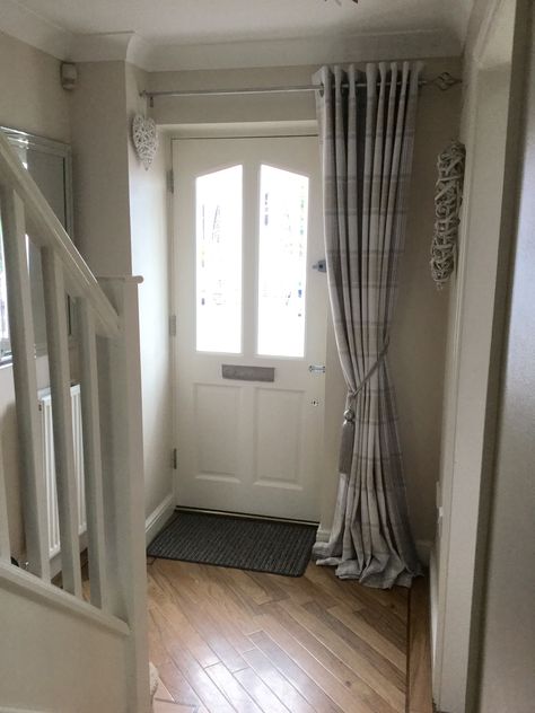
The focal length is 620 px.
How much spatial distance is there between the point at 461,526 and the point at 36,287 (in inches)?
77.5

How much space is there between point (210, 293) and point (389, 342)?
1.05m

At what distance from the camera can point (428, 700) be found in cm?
224

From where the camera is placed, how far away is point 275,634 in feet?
8.55

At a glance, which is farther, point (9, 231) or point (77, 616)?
point (77, 616)

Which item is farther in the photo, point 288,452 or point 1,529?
point 288,452

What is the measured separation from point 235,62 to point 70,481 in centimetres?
229

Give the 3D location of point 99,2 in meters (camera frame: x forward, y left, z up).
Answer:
(2.43, 0.65, 1.38)

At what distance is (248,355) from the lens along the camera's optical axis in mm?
3453

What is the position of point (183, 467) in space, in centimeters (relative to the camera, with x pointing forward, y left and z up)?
(367, 50, -66)

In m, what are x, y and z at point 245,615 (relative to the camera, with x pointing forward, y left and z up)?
(2.74, 0.10, -1.14)

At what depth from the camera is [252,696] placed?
2.26 m

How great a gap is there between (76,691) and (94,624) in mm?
146

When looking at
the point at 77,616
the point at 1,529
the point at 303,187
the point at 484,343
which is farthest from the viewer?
the point at 303,187

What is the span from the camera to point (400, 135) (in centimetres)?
274

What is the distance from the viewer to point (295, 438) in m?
3.49

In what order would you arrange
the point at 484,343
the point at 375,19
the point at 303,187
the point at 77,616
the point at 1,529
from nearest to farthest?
the point at 1,529 → the point at 77,616 → the point at 484,343 → the point at 375,19 → the point at 303,187

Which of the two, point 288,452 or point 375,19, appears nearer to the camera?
point 375,19

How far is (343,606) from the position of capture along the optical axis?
2795 millimetres

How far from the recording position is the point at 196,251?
3.41 m

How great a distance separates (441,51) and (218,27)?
3.22 feet

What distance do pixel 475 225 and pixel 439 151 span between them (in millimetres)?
1086

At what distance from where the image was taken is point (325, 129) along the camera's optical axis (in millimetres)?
2814
